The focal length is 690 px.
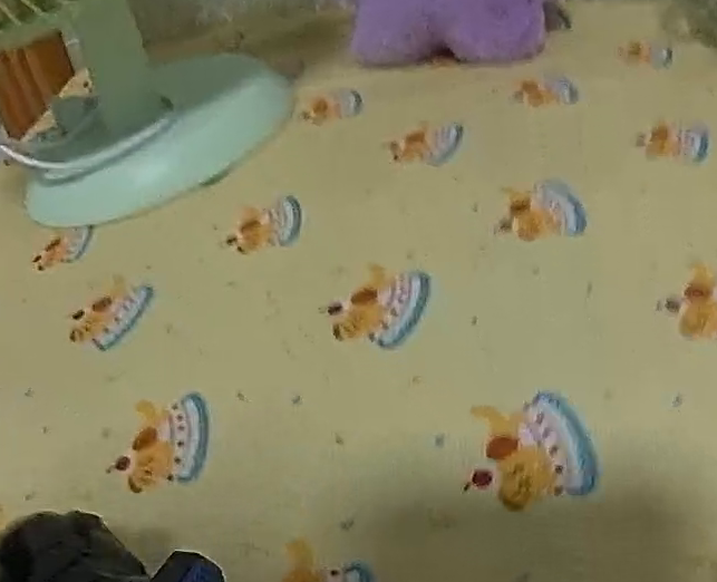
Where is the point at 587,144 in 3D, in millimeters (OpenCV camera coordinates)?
(104, -70, 304)

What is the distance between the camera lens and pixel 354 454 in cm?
19.9

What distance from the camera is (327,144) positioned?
0.351 meters

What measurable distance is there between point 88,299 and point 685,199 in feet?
0.850

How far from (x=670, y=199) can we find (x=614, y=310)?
0.075 m

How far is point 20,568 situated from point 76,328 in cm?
15.6

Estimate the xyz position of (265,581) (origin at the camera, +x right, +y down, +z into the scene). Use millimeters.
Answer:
(-27, 76, 172)

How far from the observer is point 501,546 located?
16.4 centimetres

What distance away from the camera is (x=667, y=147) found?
0.292m

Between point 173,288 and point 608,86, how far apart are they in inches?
9.74

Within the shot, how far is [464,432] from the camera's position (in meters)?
0.195

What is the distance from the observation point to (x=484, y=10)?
0.373 meters

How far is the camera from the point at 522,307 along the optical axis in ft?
0.752

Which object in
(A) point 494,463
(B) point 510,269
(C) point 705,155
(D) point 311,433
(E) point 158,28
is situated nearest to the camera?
(A) point 494,463

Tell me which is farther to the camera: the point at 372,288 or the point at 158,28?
the point at 158,28

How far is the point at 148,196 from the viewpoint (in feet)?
1.126

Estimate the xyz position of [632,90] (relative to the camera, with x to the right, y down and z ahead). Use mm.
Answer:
(143, -112, 342)

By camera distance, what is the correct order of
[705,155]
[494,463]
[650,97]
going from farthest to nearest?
[650,97] > [705,155] > [494,463]

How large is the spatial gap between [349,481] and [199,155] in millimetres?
222

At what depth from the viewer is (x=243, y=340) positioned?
0.815 ft

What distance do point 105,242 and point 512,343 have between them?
8.36 inches

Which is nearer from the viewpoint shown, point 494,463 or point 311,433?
point 494,463
